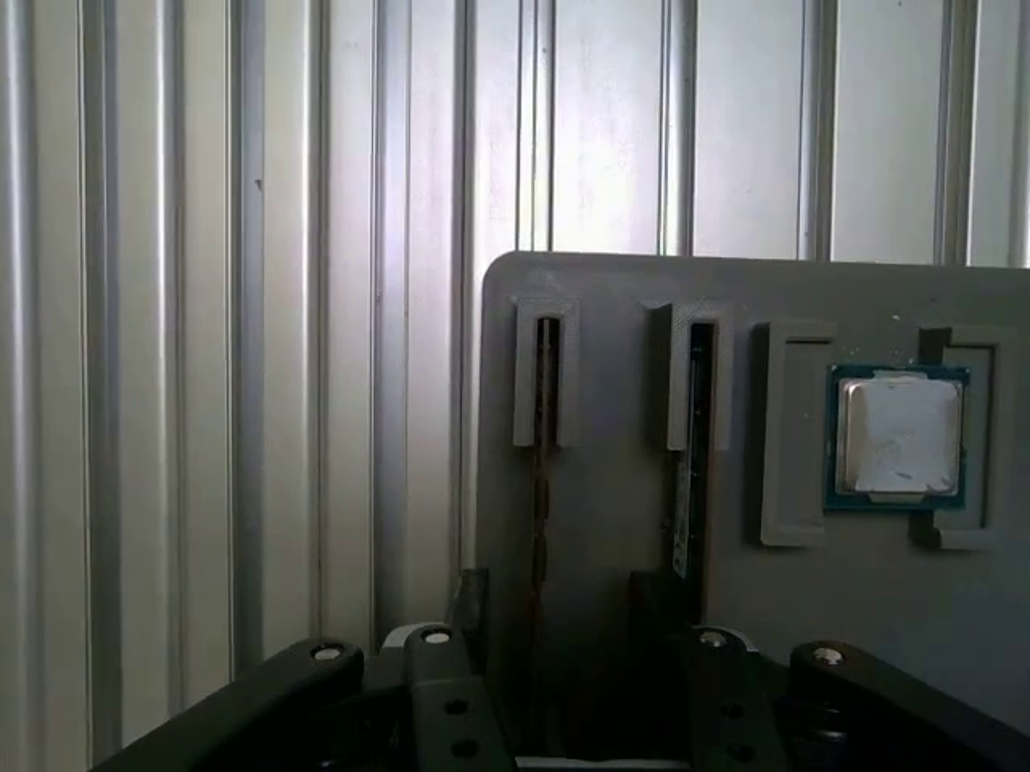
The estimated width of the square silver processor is 31 millimeters.
